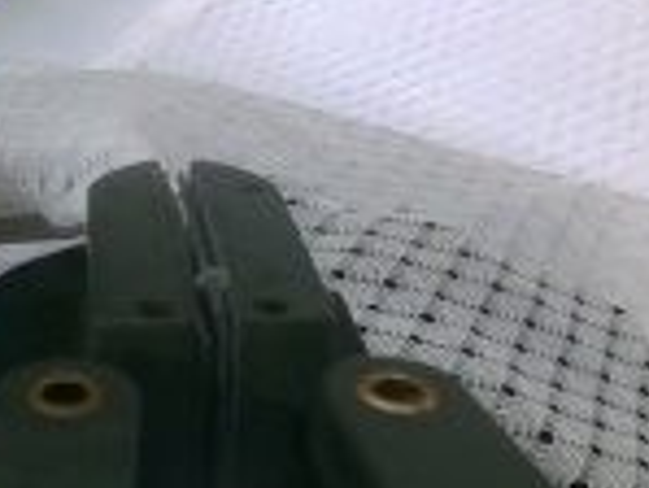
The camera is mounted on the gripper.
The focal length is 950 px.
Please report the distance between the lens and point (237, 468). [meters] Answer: I'd estimate 0.082 meters.
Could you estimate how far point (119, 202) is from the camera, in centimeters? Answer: 9.9 centimeters.
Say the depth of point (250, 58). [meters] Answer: Roughly 0.293 meters.
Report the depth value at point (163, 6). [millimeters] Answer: Maybe 308 millimeters.
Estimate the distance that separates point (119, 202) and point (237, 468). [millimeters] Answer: Around 32 millimeters.
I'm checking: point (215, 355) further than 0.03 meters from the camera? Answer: Yes.
